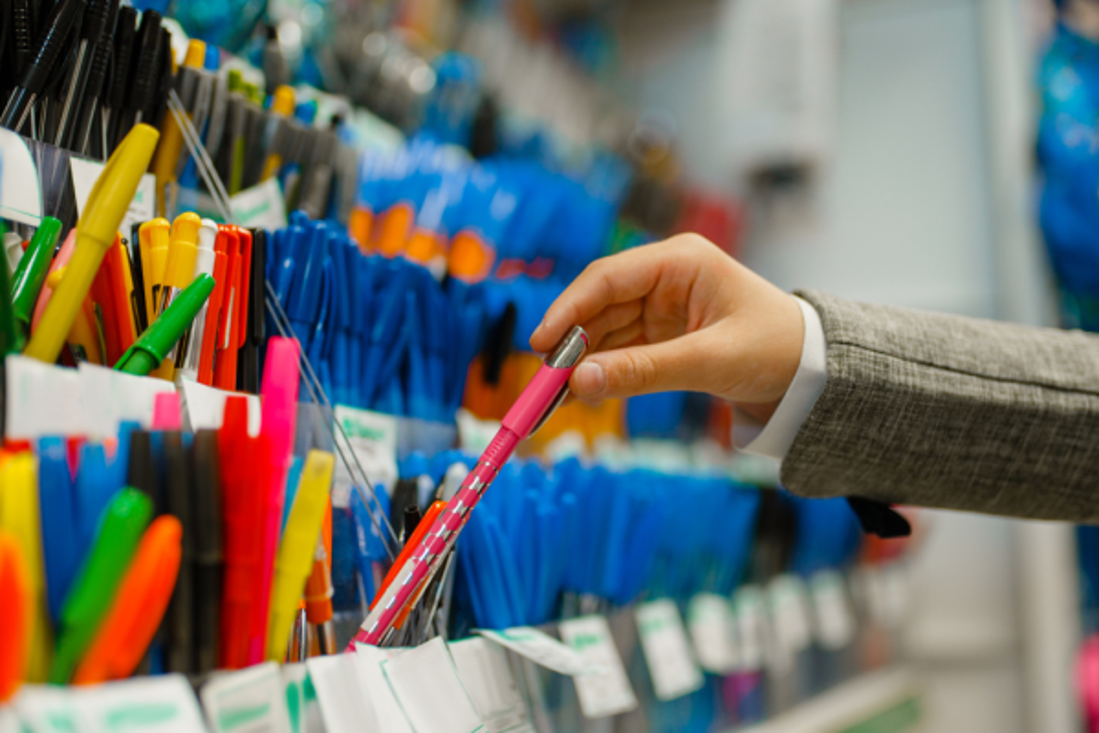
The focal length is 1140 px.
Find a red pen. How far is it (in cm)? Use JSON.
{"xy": [240, 532], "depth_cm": 34.5}
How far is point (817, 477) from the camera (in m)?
0.536
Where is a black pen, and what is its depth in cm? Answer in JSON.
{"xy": [207, 550], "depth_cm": 33.7}
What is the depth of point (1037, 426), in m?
0.545
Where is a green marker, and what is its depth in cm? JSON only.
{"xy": [99, 579], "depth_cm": 30.7}
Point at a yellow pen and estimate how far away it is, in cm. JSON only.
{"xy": [94, 239], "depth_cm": 37.7}
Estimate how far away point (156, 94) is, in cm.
49.0
